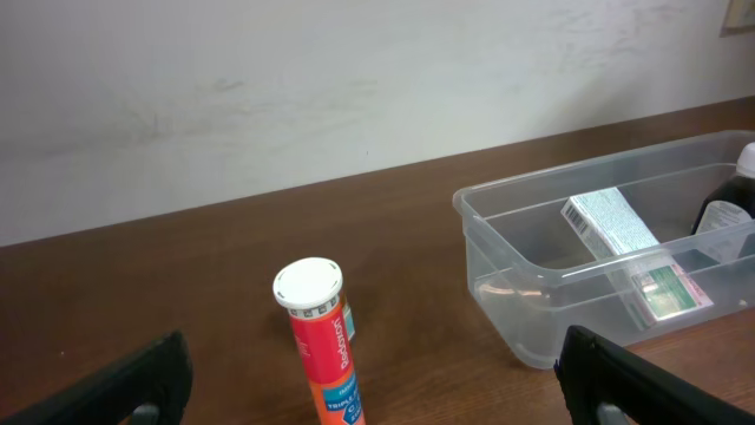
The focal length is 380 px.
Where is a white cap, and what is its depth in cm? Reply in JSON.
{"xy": [308, 282], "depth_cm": 18.3}
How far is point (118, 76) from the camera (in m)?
0.502
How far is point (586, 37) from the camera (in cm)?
64.0
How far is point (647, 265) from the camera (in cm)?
24.3
